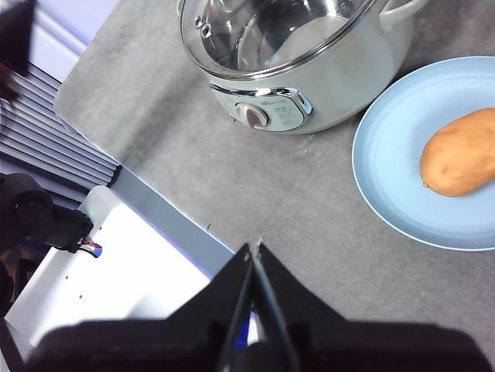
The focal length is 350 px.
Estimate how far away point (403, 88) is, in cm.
38.5
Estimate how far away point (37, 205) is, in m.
0.464
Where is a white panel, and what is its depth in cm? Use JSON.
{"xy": [116, 271], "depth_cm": 52.3}
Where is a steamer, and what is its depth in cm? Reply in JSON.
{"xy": [309, 70], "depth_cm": 32.3}
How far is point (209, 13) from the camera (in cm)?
42.7
